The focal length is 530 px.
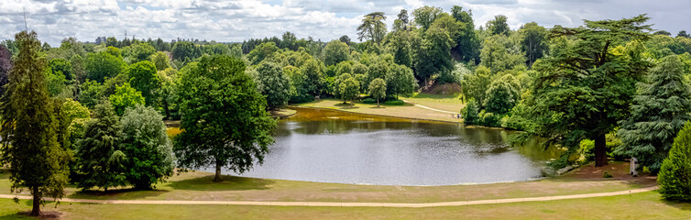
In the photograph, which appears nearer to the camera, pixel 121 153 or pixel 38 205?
pixel 38 205

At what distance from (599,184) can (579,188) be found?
1.56 metres

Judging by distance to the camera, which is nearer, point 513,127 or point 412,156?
point 412,156

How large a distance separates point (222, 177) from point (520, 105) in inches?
1655

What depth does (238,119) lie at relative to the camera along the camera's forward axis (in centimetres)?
3631

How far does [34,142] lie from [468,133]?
5267 cm

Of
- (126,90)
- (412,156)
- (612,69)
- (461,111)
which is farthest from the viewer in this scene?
(461,111)

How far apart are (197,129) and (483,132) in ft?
138

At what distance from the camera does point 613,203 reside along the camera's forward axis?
86.2 ft

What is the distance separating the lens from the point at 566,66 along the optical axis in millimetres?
39844

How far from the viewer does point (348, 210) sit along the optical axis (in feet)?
85.6

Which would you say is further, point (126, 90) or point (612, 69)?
point (126, 90)

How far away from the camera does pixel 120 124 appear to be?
30.8 m

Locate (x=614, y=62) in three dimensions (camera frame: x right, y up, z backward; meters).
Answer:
(18.83, 3.30, -37.38)

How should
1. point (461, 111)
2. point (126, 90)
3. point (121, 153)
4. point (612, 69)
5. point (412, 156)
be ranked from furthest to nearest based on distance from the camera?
point (461, 111)
point (126, 90)
point (412, 156)
point (612, 69)
point (121, 153)

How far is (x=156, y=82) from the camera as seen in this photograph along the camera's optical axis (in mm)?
76250

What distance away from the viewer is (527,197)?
28.7 metres

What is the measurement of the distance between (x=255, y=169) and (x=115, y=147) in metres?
15.5

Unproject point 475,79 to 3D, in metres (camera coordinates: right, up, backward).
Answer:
(18.79, 4.45, -77.38)

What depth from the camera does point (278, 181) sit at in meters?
38.6

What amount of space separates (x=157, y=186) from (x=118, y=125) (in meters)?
5.60

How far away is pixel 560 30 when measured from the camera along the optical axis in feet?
130

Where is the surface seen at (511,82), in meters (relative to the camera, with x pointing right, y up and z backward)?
(23.39, 3.93, -75.06)
